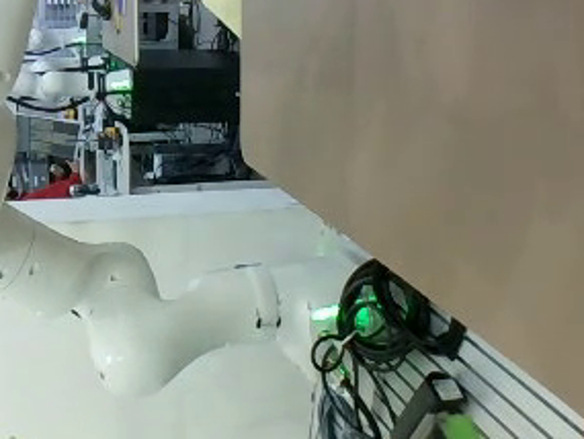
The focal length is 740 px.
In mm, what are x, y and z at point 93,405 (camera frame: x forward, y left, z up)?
(1771, 490, -469)

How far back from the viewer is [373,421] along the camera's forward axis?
0.984 m

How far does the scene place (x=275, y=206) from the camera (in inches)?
78.05

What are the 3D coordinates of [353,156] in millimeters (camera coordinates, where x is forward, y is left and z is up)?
(803, -68, 67)

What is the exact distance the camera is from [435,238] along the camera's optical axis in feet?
2.150

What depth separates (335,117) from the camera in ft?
2.752

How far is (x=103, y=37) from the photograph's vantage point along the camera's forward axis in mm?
2746

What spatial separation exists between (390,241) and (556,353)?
25.7 cm

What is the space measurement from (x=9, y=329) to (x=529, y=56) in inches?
58.02

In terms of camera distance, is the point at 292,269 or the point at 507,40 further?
the point at 292,269

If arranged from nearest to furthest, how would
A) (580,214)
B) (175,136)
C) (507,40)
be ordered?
1. (580,214)
2. (507,40)
3. (175,136)

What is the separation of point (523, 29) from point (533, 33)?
0.012 metres

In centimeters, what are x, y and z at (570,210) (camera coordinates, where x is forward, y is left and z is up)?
(48.8, -19.3, 0.6)

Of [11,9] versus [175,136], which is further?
[175,136]

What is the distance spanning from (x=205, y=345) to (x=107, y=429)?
3.150 ft

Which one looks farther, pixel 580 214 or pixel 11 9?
pixel 11 9

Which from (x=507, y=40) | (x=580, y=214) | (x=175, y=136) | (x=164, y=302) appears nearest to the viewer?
(x=580, y=214)

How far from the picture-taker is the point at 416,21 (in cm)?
65.2

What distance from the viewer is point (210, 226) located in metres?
1.899

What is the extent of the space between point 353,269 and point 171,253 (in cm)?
90.7

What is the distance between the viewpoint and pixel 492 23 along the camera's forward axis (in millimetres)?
550

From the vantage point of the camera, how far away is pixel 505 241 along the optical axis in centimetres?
56.0

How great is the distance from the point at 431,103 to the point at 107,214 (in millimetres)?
1345
